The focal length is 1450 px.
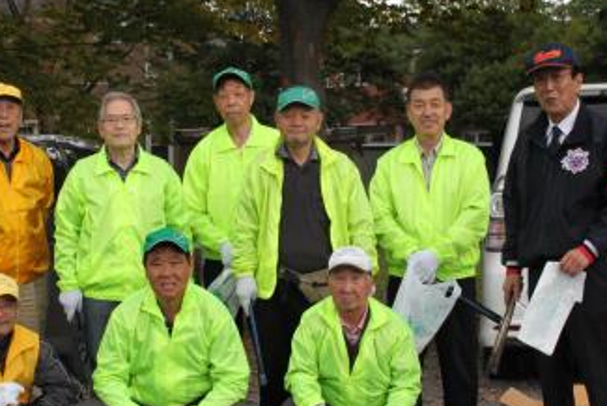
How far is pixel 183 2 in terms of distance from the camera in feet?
55.5

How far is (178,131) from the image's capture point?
111 feet

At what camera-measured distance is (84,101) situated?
64.0ft

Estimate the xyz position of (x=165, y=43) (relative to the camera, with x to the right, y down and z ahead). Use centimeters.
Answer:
(-164, -189, 1721)

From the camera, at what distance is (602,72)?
2615 centimetres

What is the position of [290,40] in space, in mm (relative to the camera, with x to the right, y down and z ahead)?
(-141, -1725, 15447)

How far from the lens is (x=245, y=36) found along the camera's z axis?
21.7 meters

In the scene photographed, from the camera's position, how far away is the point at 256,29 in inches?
878

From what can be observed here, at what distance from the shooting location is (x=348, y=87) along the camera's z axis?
40.3m

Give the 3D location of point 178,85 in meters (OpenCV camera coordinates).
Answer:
(-3.02, -2.84, 35.01)

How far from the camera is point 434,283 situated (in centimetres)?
690

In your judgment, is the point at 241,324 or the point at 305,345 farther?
the point at 241,324

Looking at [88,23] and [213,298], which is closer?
[213,298]

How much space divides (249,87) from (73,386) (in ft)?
5.84

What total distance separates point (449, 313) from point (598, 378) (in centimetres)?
86

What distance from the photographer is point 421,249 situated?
700 centimetres

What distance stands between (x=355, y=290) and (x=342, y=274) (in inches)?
3.8

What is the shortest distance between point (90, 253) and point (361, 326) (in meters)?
1.43

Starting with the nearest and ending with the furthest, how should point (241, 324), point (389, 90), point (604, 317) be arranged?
point (604, 317), point (241, 324), point (389, 90)

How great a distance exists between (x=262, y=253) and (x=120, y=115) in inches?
38.3

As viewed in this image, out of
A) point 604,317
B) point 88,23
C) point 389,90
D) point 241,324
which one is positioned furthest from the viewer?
point 389,90

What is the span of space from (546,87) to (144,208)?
2045 mm

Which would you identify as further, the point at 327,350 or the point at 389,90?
the point at 389,90
